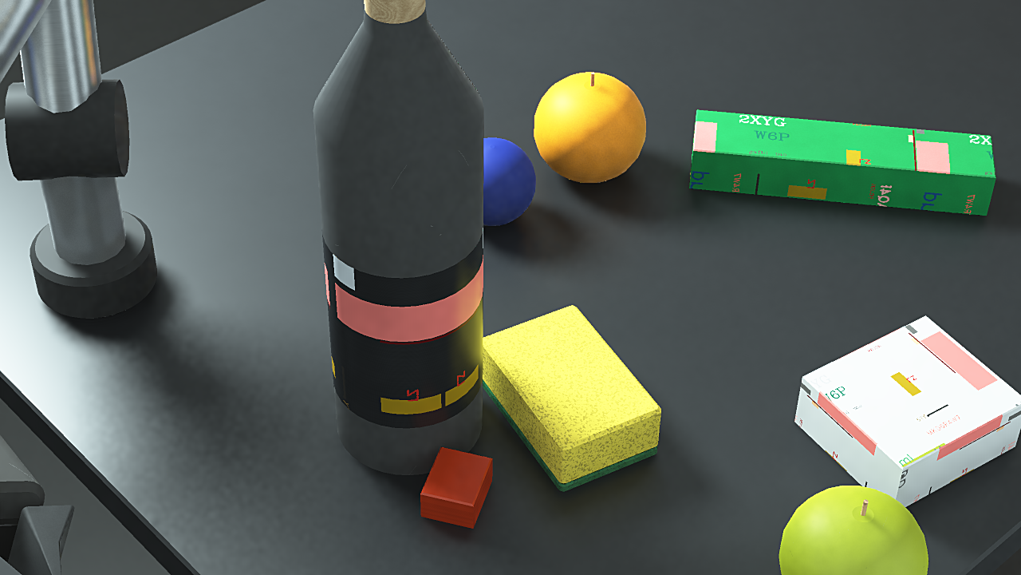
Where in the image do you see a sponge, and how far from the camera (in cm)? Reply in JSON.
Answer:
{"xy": [569, 398], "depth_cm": 103.6}

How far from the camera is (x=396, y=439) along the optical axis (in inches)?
40.19

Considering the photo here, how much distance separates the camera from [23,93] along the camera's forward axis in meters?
1.06

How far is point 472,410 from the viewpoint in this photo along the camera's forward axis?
1036mm

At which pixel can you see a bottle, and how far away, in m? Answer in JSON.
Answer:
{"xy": [403, 241], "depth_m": 0.920}

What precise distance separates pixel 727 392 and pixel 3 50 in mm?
472

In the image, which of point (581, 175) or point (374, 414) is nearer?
point (374, 414)

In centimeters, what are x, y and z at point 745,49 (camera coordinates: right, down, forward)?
(18.1, -18.3, 136.8)

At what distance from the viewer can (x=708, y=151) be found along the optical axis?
1.22m

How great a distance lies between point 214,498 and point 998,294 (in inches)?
20.59

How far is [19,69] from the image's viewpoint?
2.53m

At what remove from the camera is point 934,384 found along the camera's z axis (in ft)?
3.43

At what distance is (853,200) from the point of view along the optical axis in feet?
4.03

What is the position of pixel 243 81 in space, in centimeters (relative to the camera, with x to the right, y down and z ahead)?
(-20.0, -15.4, 132.9)

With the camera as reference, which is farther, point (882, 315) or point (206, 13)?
point (206, 13)

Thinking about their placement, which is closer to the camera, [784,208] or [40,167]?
[40,167]

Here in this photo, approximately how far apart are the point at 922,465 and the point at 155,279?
500 millimetres

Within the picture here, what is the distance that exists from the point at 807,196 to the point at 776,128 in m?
0.05

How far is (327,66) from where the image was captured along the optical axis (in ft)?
4.41
